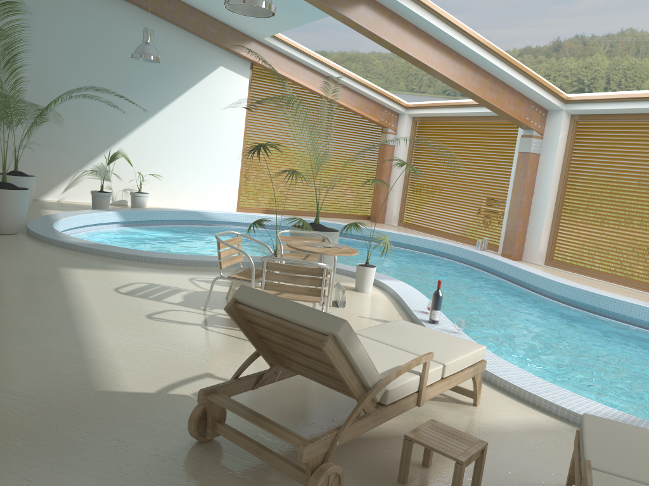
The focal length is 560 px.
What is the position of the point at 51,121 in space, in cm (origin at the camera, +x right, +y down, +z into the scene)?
(-570, -254, 1171)

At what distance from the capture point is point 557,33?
1787 centimetres

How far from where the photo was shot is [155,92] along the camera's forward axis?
1260cm

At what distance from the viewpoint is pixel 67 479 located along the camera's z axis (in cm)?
251

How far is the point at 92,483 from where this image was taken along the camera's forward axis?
251 cm

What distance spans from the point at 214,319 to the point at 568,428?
119 inches

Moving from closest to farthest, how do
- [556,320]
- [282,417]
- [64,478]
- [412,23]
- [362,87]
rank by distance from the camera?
[64,478], [282,417], [556,320], [412,23], [362,87]

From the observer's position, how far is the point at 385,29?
9059mm

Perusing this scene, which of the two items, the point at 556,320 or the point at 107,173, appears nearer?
the point at 556,320

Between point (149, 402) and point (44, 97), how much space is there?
1029cm

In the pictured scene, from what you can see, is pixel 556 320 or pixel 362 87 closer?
pixel 556 320

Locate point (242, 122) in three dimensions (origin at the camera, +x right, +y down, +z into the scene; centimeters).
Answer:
(-200, -294, 1369)

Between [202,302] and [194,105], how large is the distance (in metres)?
8.55

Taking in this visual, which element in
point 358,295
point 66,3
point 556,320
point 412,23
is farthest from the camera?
point 66,3

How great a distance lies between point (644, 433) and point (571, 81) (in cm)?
1728

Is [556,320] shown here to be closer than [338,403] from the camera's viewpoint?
No

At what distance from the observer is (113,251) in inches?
283

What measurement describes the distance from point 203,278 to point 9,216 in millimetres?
3179

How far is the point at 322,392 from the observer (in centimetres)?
380

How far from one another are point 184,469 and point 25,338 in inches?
82.6

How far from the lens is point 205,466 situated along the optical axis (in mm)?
2753

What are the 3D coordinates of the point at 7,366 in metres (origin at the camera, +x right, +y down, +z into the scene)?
(-2.04, 0.79, 3.61)

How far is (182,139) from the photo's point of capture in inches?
515
